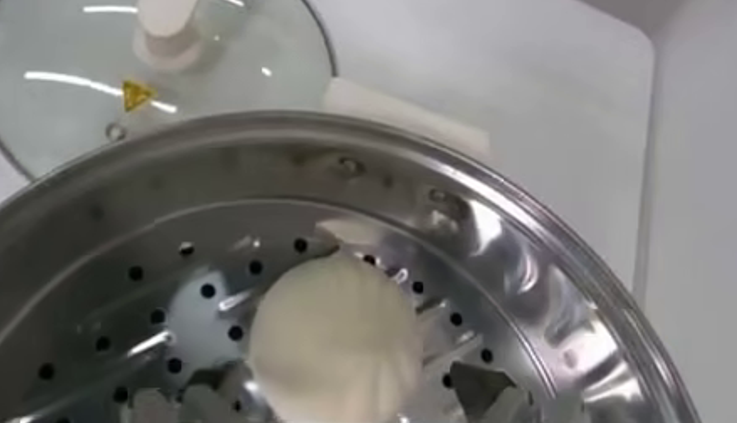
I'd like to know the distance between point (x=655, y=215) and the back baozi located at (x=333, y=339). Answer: 38.6 cm.
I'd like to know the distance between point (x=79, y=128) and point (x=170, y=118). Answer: 6.8 cm.
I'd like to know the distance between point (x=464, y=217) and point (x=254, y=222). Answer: 9.7 cm.
